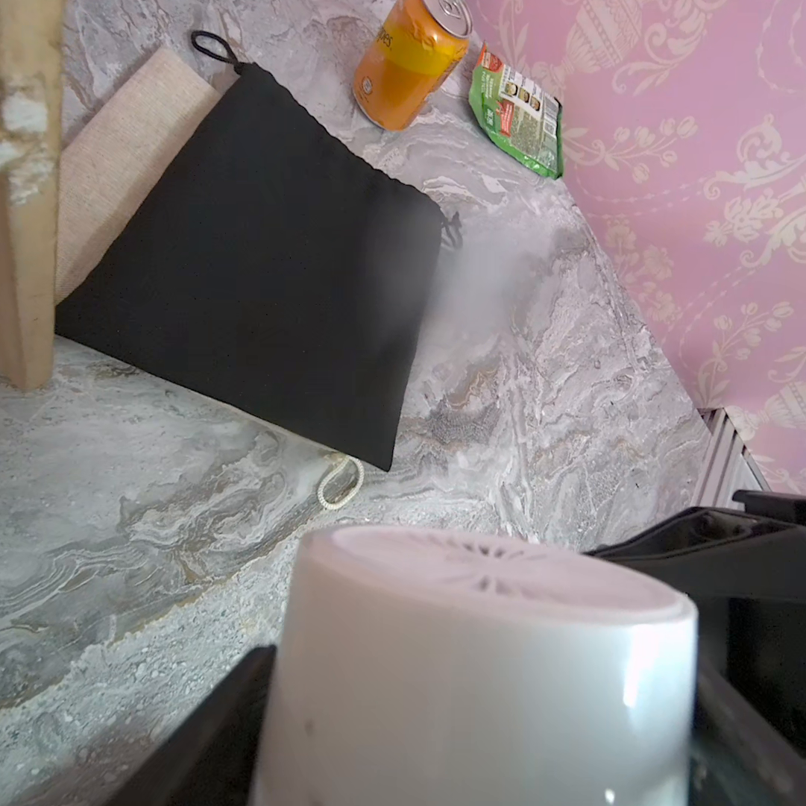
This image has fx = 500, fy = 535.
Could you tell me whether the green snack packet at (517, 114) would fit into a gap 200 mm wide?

yes

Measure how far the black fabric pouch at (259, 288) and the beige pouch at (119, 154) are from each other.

approximately 11.6 cm

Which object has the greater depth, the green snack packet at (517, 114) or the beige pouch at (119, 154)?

the green snack packet

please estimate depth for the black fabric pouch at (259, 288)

approximately 35.0 cm

